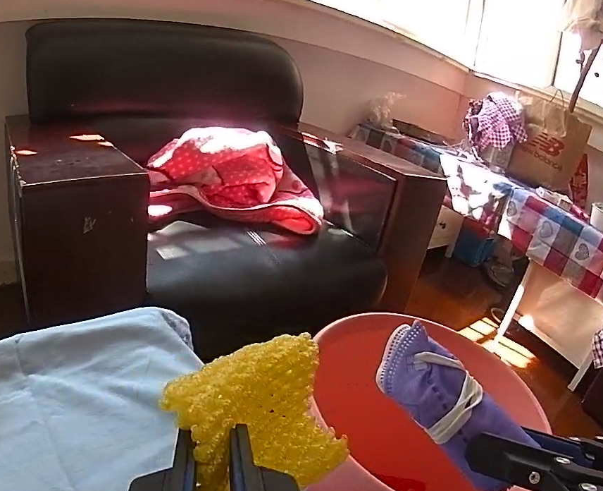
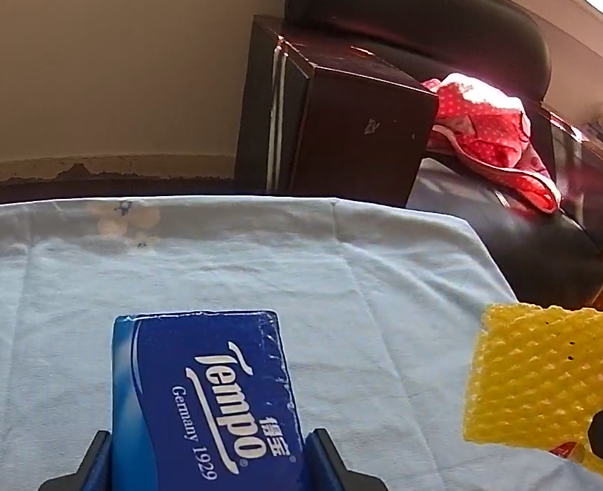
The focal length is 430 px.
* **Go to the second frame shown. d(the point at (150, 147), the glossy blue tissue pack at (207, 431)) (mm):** 1284
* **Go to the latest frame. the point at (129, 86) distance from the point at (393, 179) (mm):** 865
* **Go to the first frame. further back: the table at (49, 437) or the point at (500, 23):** point at (500, 23)
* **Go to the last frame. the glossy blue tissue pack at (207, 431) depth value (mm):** 102
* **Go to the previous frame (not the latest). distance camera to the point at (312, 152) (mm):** 1125
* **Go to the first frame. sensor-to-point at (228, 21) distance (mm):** 1239
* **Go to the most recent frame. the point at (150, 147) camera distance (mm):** 1259
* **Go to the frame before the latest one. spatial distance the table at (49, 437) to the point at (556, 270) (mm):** 1492
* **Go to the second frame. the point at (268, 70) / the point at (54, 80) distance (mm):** 671
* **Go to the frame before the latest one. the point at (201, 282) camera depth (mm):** 711
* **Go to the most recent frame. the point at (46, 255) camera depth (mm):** 233
